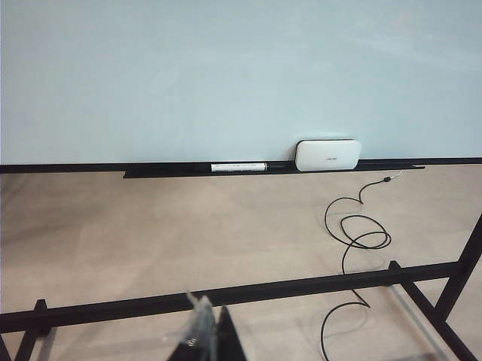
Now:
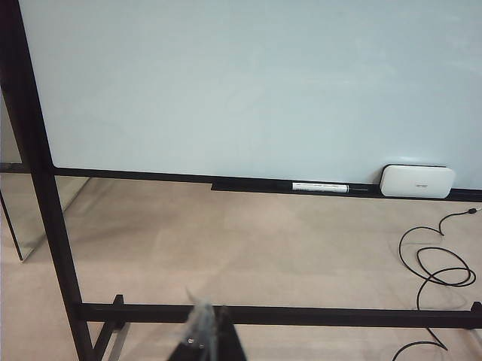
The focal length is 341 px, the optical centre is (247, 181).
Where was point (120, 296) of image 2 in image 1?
[42, 301]
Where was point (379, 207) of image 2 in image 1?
[305, 182]
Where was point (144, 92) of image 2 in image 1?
[34, 75]
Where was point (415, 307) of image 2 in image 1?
[341, 272]
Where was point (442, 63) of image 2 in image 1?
[342, 39]
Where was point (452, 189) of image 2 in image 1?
[359, 160]
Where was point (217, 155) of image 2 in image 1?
[127, 140]
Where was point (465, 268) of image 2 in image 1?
[383, 231]
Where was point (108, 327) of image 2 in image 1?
[30, 336]
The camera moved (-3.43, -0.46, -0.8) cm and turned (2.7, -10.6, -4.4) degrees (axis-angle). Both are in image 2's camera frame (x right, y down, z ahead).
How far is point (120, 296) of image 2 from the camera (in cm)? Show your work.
Match in image 1: (42, 301)
Lens distortion: small
Without the rotation = (42, 301) rotated by (-2.7, 10.6, 4.4) degrees = (109, 295)
Parallax in x = 109 - 120 = -11 px
Pixels from centre = 109 - 247 = -138 px
Depth = (focal length * move right - pixels from centre * move ahead) / parallax = (341 * (-3.43) - (-138) * (-0.8)) / (-11) = (-1169.63 - 110.4) / (-11) = -1280.03 / (-11) = 116.4 cm
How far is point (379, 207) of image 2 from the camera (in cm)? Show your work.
Match in image 1: (305, 182)
Lens distortion: small
Without the rotation = (305, 182) rotated by (-2.7, 10.6, 4.4) degrees = (372, 206)
Parallax in x = 372 - 379 = -7 px, too small to triangulate
Depth ~ 195.6 cm
